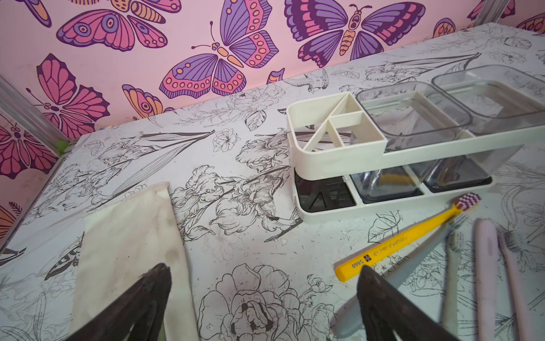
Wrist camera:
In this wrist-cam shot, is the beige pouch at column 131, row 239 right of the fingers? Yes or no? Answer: no
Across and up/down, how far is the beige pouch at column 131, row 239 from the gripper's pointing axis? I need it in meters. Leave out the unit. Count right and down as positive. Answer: (-0.174, 0.106)
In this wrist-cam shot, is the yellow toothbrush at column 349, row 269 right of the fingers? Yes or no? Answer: yes
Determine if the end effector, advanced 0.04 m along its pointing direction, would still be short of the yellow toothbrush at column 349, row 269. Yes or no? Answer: yes
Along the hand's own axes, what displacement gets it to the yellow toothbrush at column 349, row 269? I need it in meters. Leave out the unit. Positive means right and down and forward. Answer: (0.087, 0.085, 0.066)
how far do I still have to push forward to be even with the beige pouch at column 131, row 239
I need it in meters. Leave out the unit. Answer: 0.122
